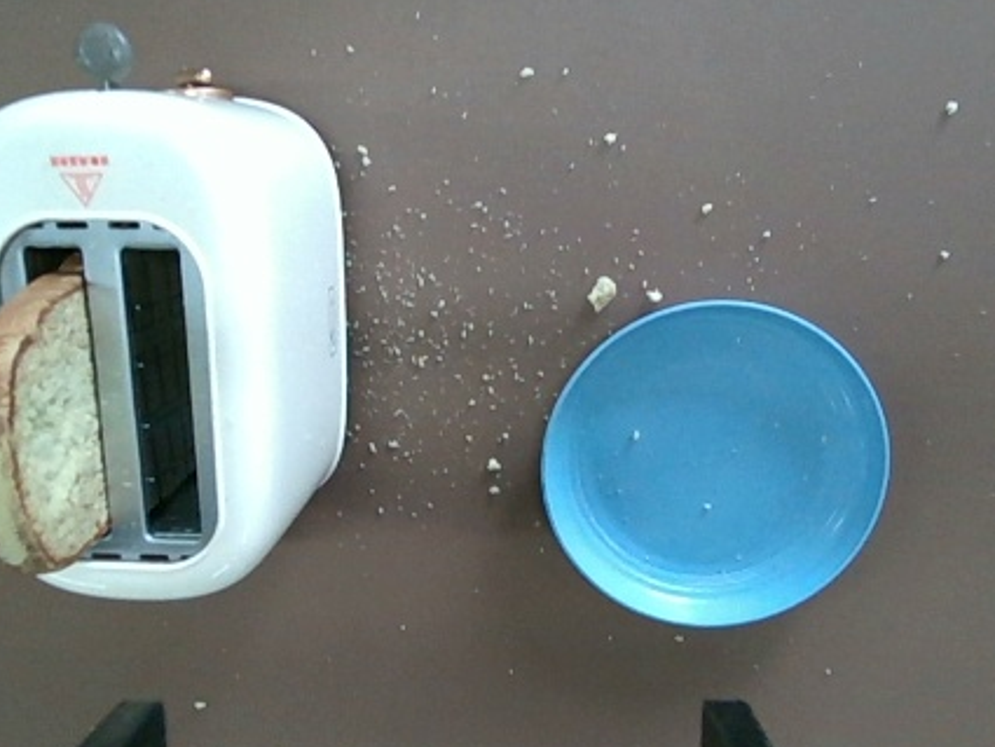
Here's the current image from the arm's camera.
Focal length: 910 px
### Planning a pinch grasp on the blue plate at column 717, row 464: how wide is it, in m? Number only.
0.198

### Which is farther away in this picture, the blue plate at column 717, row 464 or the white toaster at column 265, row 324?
blue plate

